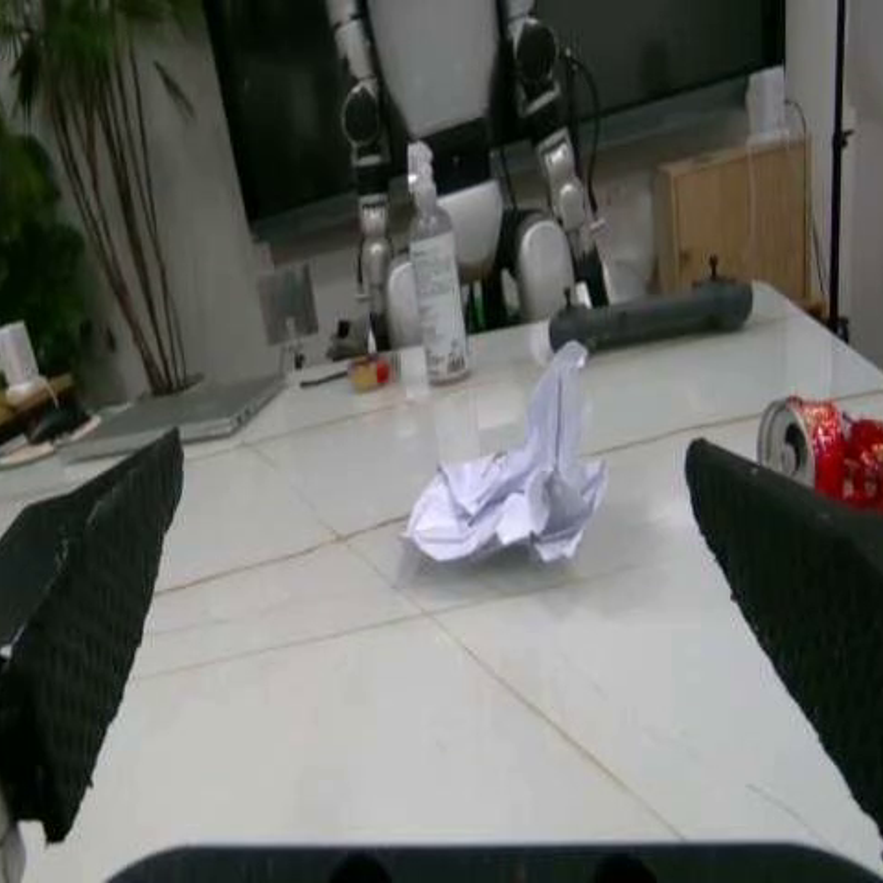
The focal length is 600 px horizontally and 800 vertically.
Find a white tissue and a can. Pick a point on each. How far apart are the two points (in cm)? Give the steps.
White tissue: pixel (534, 495), depth ≈ 37.2 cm
Can: pixel (801, 436), depth ≈ 34.4 cm
Offset in the image plane ≈ 15.1 cm
Depth offset = 37.2 - 34.4 = 2.8 cm
Total distance = √(offset in the image plane² + depth offset²) = √(15.1² + 2.8²) = 15.4 cm
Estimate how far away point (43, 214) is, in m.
2.688
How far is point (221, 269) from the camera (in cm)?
283.2
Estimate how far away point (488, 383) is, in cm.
71.9
